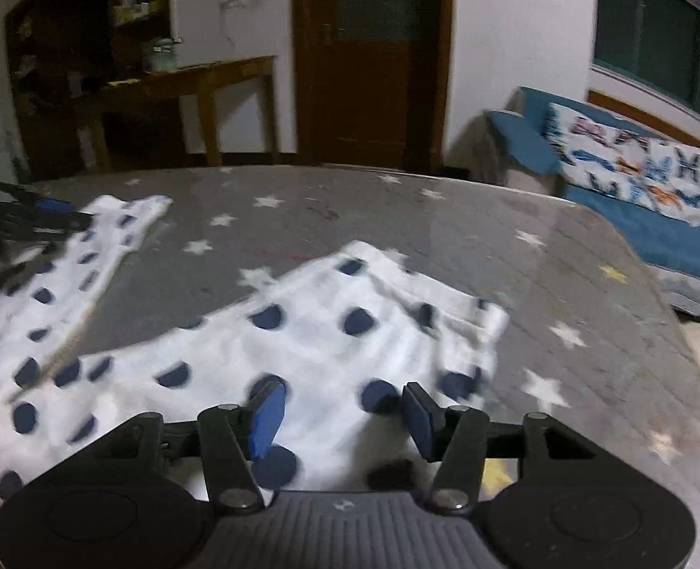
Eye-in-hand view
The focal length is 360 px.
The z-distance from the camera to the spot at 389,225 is 30.2 cm.
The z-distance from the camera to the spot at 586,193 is 125.6 cm.
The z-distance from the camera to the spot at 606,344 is 19.4 cm.
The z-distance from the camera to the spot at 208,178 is 39.9 cm.
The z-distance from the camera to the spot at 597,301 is 22.9 cm.
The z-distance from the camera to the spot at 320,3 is 163.5 cm.
